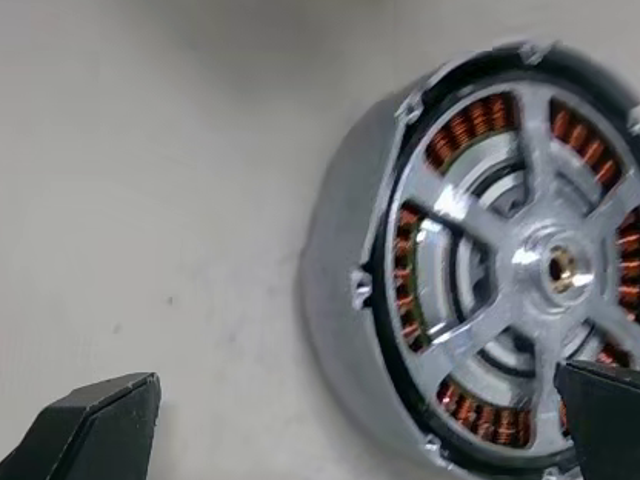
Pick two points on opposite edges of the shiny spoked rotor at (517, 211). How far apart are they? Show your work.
Real span: about 8.3 cm
Edge pixels: (517, 74), (517, 460)
Span in pixels = 460 - 74 = 386 px
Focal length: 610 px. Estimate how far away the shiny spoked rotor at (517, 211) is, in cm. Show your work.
Distance from the camera = focal length * real span / span in pixels = 610 * 8.3 / 386 = 13.1 cm
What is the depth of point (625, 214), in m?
0.14
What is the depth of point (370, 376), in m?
0.12
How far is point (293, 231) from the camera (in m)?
0.13
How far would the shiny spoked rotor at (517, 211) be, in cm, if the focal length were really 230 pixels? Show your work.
Distance from the camera = focal length * real span / span in pixels = 230 * 8.3 / 386 = 4.9 cm
